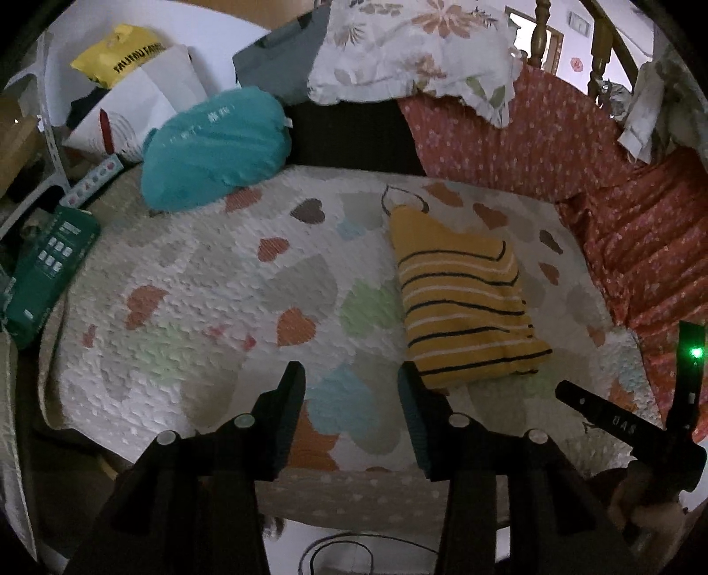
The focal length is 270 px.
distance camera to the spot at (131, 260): 16.4 in
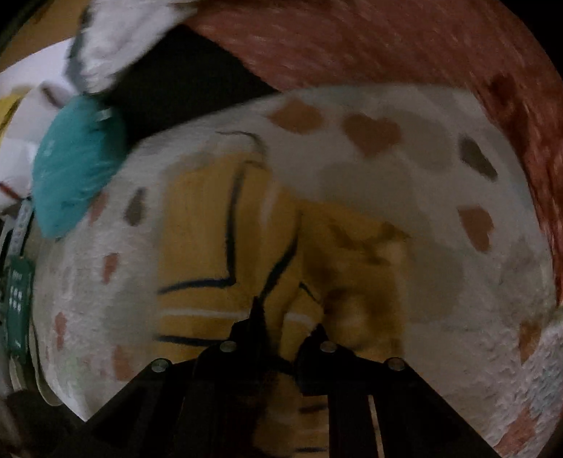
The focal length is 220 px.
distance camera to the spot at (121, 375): 8.4 in
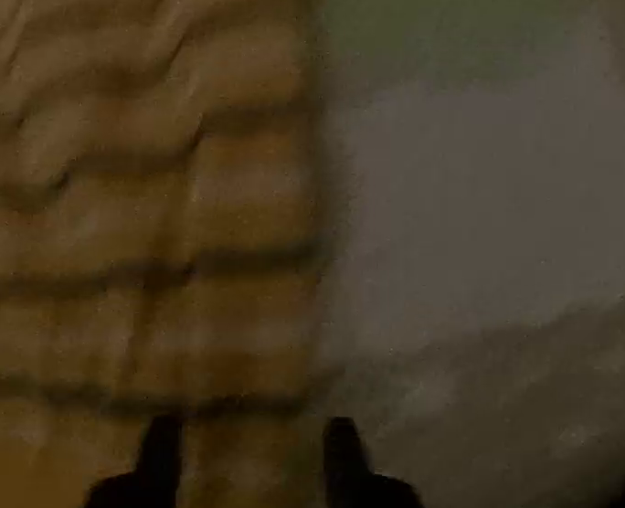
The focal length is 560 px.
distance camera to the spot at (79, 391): 7.1 in
